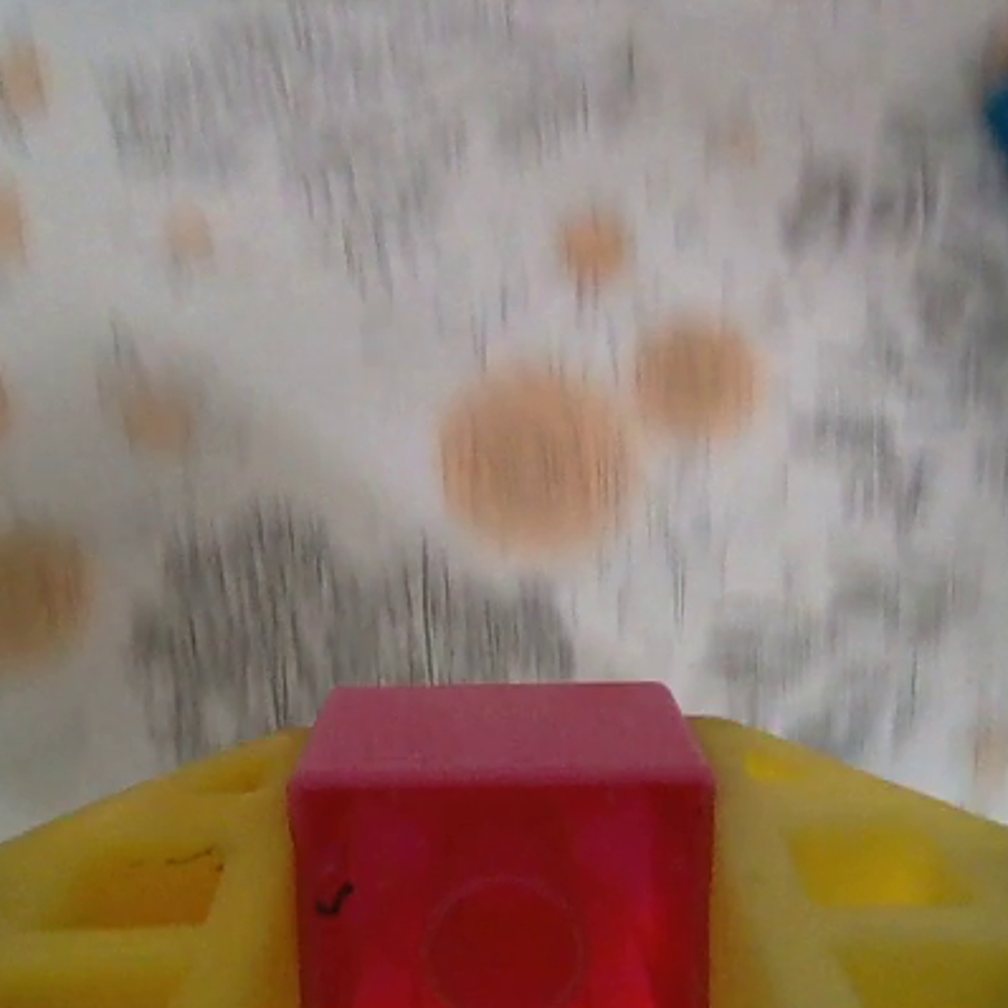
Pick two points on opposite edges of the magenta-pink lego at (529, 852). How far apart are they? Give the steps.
True span ≈ 3.0 cm
Endpoints: (295, 852), (712, 852)
Span in pixels = 712 - 295 = 417 px
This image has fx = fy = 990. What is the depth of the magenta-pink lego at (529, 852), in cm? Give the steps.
Depth = focal length * true span / span in pixels = 990 * 3.0 / 417 = 7.1 cm
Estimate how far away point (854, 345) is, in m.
0.229
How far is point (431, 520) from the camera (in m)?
0.202
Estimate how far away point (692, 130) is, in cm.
24.2
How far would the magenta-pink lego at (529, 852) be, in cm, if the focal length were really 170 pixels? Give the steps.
Depth = focal length * true span / span in pixels = 170 * 3.0 / 417 = 1.2 cm
